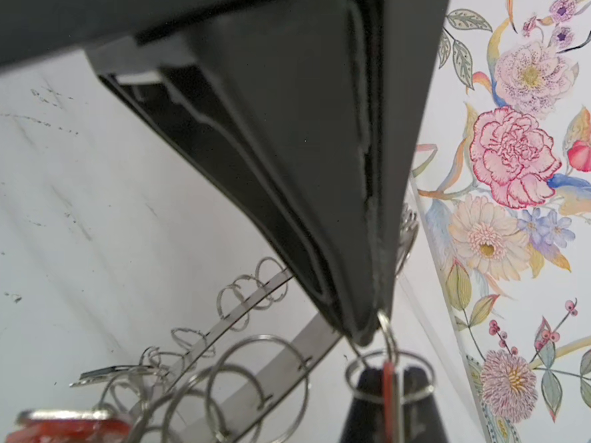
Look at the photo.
Looking at this photo, is pixel [334, 177] farther from the camera than pixel [567, 61]? -> no
Pixel [380, 124] closer than 10 centimetres to the lens? -> yes
Is pixel [9, 247] further away from the camera than pixel [515, 236]? -> no
From this vantage point, how far off is pixel [490, 73]? Tell me briefly. -> Depth: 65.7 centimetres.
How much distance separates the camera from pixel [570, 5]? Tell me briefly. -> I'd say 55.9 centimetres.
How far do you reckon pixel [334, 177] is from pixel [380, 124]? Tell me briefly. -> About 1.3 centimetres, straight-line.
